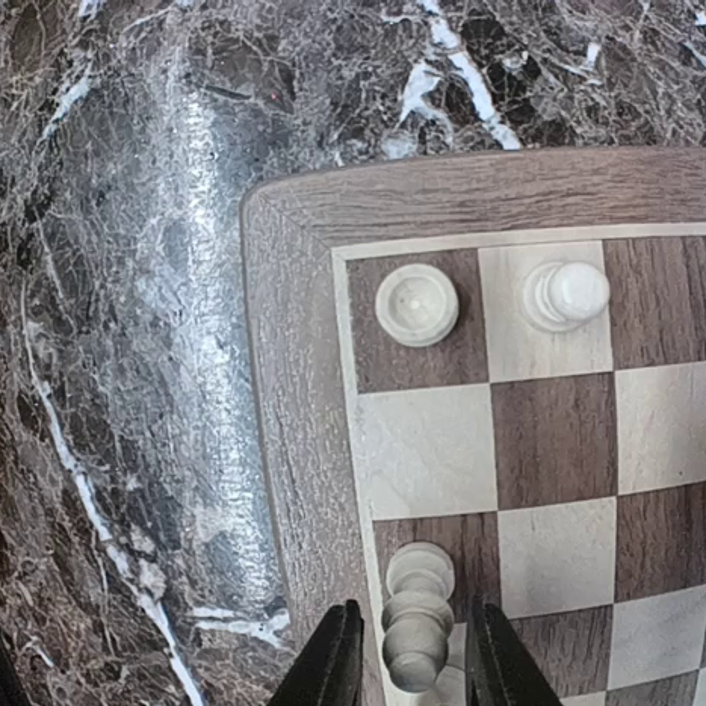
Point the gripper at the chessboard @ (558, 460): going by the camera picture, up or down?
up
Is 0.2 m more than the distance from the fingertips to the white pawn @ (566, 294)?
yes
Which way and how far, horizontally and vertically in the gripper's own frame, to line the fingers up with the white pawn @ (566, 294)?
0.026 m right and 0.060 m up
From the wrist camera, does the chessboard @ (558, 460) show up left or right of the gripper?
right
